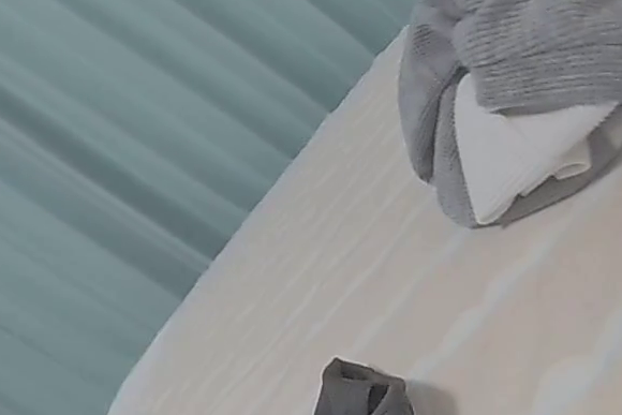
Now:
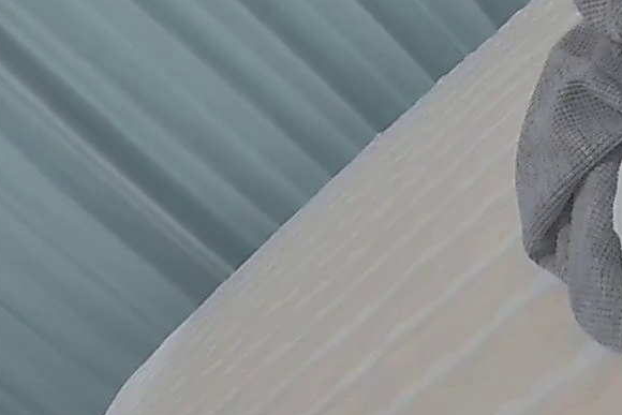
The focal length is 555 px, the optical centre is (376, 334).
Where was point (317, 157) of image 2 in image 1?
[278, 144]
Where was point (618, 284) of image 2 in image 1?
[458, 172]
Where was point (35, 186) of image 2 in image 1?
[17, 207]
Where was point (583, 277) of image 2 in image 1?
[442, 176]
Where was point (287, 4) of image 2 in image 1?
[232, 4]
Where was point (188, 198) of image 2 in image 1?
[162, 200]
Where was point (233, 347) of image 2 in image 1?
[212, 322]
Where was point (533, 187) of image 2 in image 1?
[408, 117]
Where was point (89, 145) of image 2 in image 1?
[63, 161]
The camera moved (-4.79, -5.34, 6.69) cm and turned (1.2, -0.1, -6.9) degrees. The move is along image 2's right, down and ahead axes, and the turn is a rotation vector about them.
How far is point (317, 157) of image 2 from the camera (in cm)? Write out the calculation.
Match in image 1: (278, 144)
Lens distortion: too large to triangulate
Estimated depth ≈ 142.9 cm
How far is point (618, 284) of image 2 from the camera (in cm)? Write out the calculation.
Match in image 1: (458, 172)
Lens distortion: too large to triangulate
Estimated depth ≈ 22.9 cm
